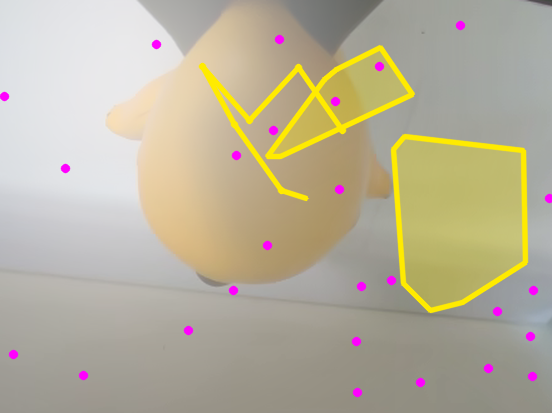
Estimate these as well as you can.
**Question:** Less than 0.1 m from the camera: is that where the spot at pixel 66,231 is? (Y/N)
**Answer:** N

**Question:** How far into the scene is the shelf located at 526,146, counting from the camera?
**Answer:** 0.219 m

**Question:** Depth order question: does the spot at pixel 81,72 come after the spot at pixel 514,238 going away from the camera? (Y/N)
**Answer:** N

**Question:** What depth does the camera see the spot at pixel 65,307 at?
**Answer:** 0.231 m

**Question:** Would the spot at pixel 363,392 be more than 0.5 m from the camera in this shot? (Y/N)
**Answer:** N

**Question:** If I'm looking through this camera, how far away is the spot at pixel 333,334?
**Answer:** 0.248 m

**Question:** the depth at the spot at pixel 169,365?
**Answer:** 0.211 m

